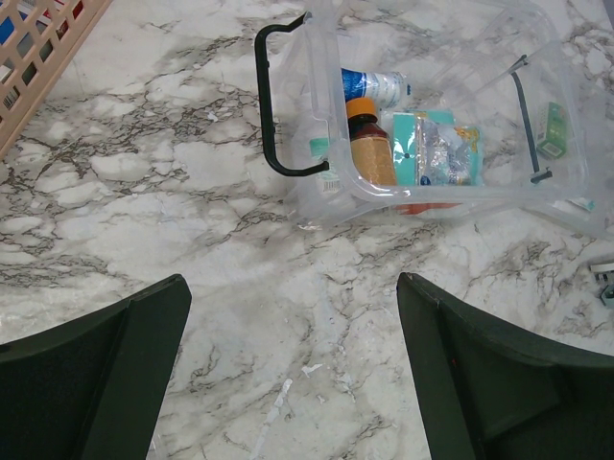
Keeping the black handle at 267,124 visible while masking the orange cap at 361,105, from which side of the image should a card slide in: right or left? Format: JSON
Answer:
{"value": "right"}
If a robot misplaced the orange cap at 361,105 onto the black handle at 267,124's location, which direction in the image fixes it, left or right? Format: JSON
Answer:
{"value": "right"}
